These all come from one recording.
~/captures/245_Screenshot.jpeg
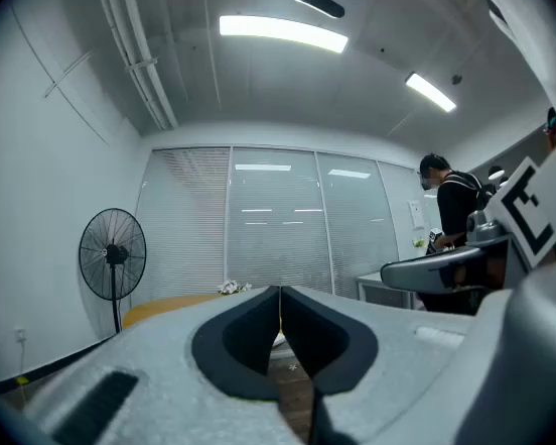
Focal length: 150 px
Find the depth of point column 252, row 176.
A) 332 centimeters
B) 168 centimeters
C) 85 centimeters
B)

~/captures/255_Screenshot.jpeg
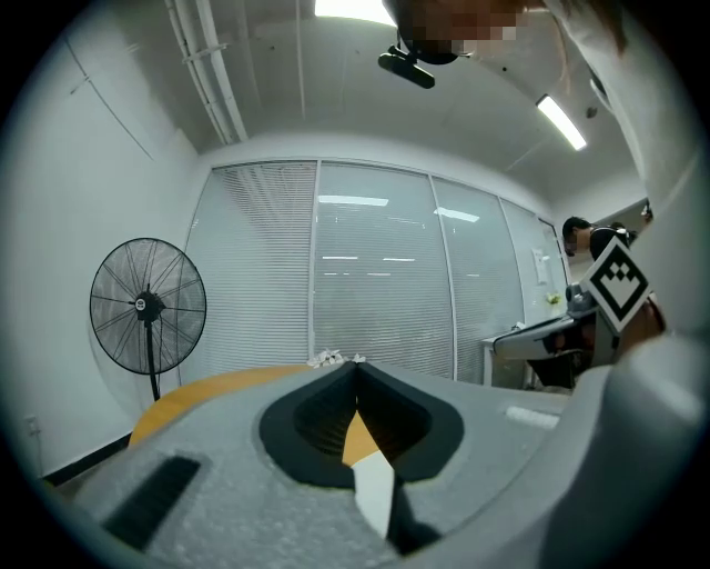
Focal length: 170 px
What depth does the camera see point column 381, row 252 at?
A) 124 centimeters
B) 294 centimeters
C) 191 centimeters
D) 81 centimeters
A)

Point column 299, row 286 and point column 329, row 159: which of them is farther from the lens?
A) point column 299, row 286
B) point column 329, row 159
B)

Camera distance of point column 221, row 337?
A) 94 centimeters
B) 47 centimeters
A)

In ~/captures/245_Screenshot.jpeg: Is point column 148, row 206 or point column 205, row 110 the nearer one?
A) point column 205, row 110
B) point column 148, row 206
B)

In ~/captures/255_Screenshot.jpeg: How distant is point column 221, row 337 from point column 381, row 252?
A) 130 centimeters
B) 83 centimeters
A)

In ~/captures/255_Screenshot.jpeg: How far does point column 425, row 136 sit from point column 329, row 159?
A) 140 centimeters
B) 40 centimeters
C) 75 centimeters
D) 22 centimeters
A)

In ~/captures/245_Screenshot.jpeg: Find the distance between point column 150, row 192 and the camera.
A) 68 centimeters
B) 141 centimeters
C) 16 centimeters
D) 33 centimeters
B)

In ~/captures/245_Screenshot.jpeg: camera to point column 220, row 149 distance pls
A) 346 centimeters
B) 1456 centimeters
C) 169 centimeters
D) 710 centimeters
C)

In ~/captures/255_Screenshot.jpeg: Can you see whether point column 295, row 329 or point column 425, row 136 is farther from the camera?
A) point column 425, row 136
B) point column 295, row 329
A)

